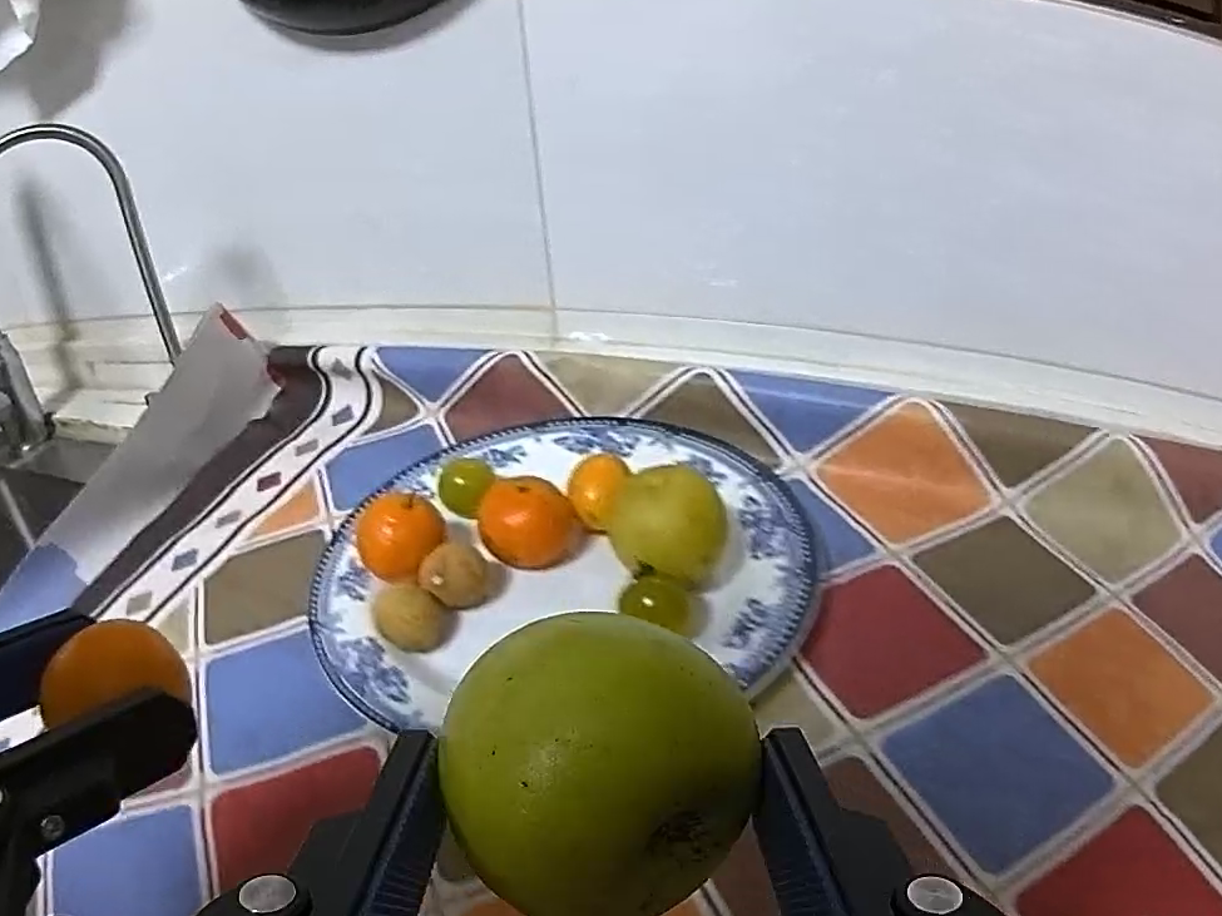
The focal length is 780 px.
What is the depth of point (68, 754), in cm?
10.9
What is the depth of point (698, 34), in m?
0.30
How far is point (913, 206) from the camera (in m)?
0.32
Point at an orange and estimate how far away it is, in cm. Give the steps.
Location: (402, 526)
Endpoints: (368, 569), (425, 497)
Size in the image = sqrt((425 - 368)^2 + (569 - 497)^2) = 92 px
True size: about 4.0 cm
Depth = focal length * true size / size in the image = 780 * 4.0 / 92 = 33.9 cm
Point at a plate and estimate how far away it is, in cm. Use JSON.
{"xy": [758, 600], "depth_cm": 30.1}
